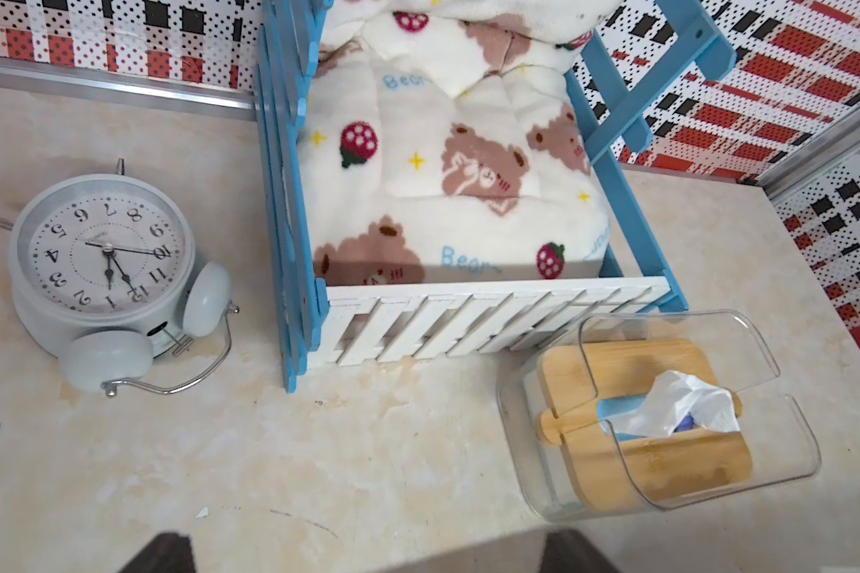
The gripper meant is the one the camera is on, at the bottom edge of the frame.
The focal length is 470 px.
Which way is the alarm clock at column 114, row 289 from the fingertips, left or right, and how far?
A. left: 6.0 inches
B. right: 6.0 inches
A. left: 6.0 inches
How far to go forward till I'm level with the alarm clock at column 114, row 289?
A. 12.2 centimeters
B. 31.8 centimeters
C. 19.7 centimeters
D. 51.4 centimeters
C. 19.7 centimeters
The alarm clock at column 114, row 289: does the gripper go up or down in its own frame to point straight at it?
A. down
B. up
A. down
